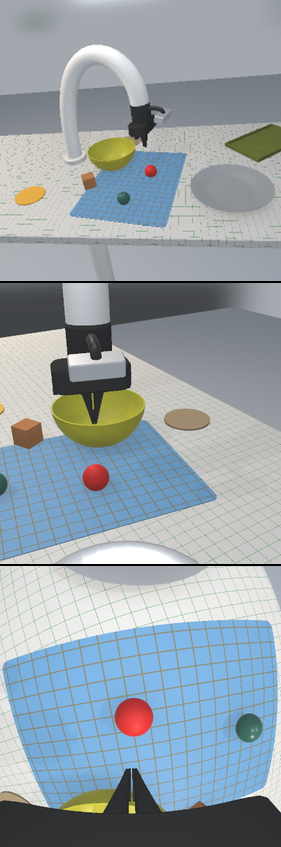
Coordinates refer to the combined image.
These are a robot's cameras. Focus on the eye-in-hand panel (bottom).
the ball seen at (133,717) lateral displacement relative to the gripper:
Right 0.003 metres
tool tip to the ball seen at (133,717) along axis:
0.071 metres
